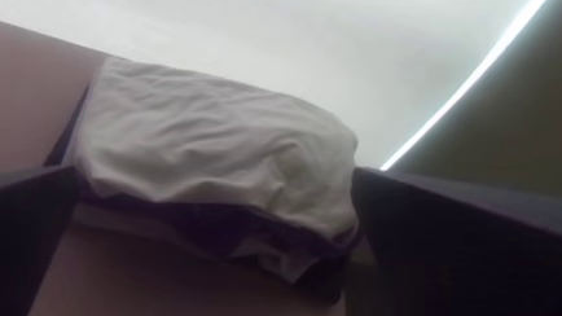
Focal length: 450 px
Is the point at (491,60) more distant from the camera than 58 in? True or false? False.
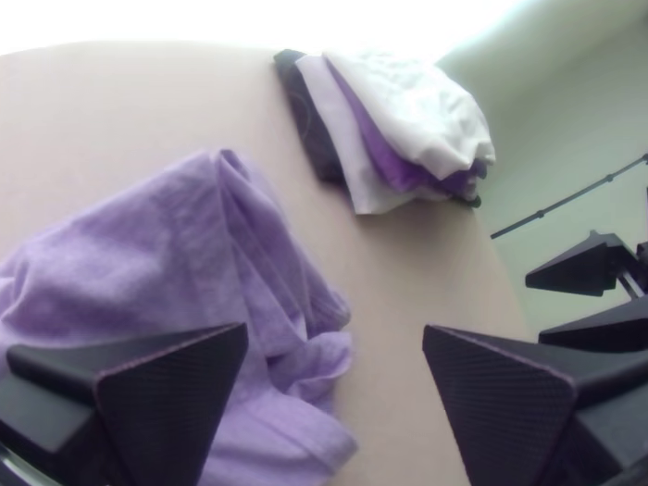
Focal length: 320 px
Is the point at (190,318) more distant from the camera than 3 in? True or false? True.
